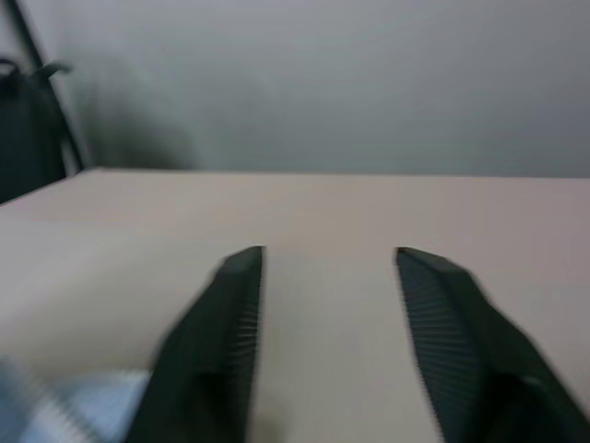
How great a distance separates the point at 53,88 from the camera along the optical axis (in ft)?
2.69

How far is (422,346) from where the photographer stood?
8.2cm

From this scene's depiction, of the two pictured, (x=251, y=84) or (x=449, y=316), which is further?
(x=251, y=84)

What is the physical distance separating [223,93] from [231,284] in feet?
2.63

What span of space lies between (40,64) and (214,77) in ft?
1.46

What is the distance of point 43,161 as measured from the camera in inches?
30.30

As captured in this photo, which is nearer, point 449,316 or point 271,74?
point 449,316

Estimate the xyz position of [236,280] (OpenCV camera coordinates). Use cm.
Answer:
(-1.1, 1.2, 7.6)

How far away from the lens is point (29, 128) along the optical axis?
2.552 ft

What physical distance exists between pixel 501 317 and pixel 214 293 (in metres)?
0.05

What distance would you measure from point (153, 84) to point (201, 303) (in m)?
0.91

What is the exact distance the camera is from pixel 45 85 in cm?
78.5

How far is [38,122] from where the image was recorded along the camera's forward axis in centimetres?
76.4

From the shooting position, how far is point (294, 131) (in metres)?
0.79

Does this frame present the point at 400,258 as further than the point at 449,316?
Yes

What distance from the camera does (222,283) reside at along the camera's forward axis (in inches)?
2.92

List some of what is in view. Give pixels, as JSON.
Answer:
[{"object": "towel", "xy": [74, 411]}]

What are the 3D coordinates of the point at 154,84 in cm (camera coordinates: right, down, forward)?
(-31.9, -32.4, 85.4)
